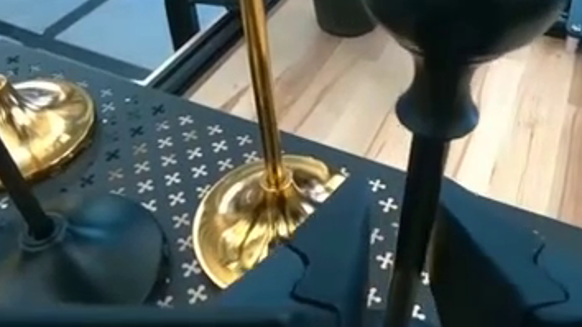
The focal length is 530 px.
Question: Gripper stays still; the gold candle stick holder at pixel 260,59 moves. Left or right in the image to align?
Answer: right

Question: Would the fingertips end up short of the gold candle stick holder at pixel 260,59 if the gripper moved forward exactly 4 centimetres? Reply YES or NO.
Answer: YES

Question: Which vertical direction in the frame moves the gripper away from the gold candle stick holder at pixel 260,59?
Answer: down

